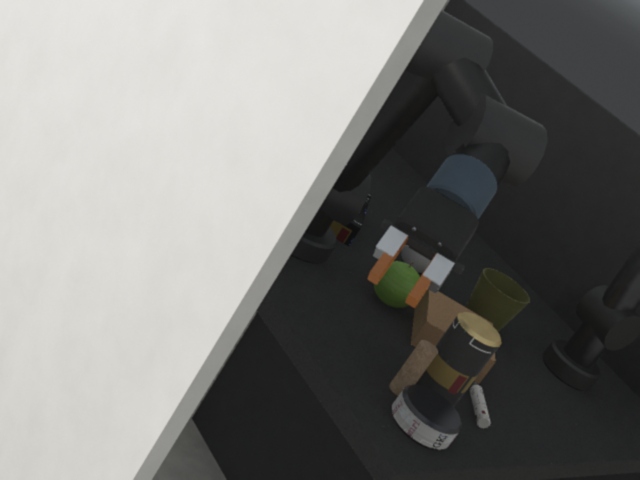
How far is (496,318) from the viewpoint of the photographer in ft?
5.05

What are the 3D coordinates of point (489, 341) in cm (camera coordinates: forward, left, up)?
(122.5, -21.3, -12.8)

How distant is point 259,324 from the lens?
96.41 inches

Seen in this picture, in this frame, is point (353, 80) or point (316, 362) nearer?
point (353, 80)

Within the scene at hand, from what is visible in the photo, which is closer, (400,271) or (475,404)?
(475,404)

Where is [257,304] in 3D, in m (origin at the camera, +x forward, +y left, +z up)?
(0.769, 0.049, -0.051)

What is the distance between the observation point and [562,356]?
156.9 cm

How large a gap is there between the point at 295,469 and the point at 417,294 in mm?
1312

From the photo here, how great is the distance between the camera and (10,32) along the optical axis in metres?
1.11

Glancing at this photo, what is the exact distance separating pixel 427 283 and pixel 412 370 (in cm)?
18.6

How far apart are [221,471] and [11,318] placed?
1.54 metres

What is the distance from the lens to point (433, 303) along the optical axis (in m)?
1.44

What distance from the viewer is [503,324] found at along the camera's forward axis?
1.55 metres

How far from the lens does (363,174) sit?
1.38 meters

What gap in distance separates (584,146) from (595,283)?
0.859 feet

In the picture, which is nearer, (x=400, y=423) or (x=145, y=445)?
(x=145, y=445)

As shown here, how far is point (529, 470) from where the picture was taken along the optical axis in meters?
1.28

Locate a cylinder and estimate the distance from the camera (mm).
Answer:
(414, 366), 1231 mm

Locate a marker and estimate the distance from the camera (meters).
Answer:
(479, 406), 1.310 meters
